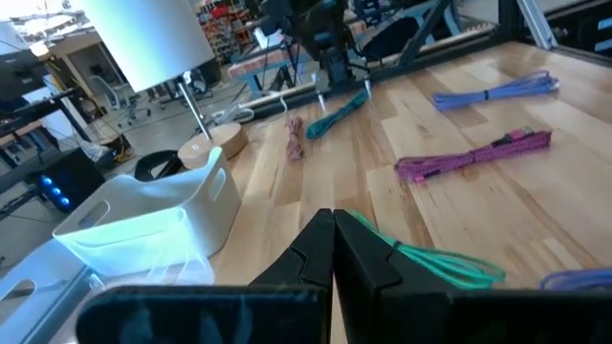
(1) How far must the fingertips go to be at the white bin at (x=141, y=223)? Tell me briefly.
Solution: About 11.3 inches straight-line.
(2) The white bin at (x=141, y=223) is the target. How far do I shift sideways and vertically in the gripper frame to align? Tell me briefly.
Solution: Shift 7.4 inches left and 4.1 inches down.
